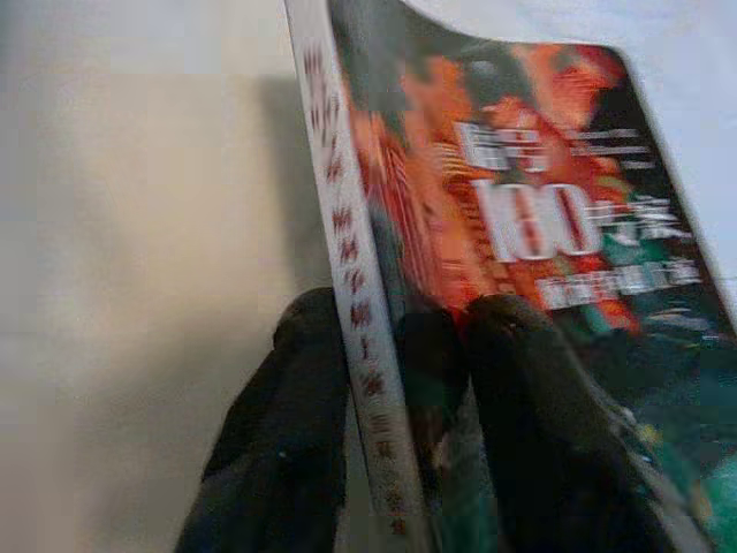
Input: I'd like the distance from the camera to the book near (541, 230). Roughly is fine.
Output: 13 centimeters
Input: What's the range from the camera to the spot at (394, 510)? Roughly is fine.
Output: 8 centimeters
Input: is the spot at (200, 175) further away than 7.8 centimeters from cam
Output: Yes
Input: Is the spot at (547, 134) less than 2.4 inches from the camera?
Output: No
